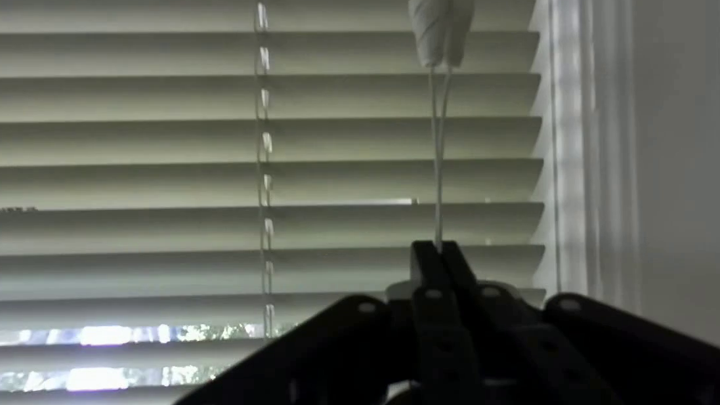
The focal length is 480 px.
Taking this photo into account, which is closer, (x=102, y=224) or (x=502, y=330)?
(x=502, y=330)

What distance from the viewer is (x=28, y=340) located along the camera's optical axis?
0.217m

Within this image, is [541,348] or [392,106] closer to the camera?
[541,348]

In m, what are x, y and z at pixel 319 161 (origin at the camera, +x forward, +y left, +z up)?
(0.221, 0.018, 0.019)

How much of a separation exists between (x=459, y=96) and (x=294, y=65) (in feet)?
0.258

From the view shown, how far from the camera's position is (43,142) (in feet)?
0.712

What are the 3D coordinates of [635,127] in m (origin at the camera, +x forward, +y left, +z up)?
(0.212, -0.120, 0.033)

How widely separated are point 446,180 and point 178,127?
4.94 inches

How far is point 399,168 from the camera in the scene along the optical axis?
22.3 centimetres

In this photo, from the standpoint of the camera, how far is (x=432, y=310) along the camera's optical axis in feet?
0.389

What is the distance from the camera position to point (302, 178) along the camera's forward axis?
219 millimetres

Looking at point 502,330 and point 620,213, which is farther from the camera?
point 620,213

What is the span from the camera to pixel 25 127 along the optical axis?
0.712 feet

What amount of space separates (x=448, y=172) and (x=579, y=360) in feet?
0.456

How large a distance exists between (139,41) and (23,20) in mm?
53

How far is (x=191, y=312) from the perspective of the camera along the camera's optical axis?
0.220 m

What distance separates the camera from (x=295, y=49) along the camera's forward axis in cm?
22.3
